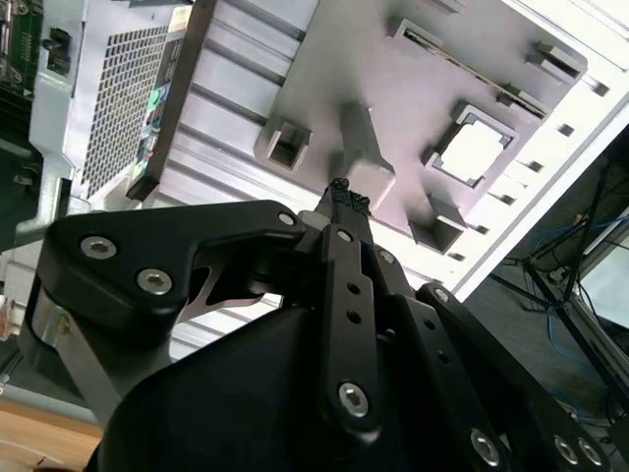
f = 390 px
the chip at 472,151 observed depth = 34.2 centimetres
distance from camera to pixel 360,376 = 6.8 centimetres
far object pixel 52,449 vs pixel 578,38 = pixel 52,449
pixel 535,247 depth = 138.3 centimetres
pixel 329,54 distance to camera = 32.0 centimetres
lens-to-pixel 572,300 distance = 107.7 centimetres
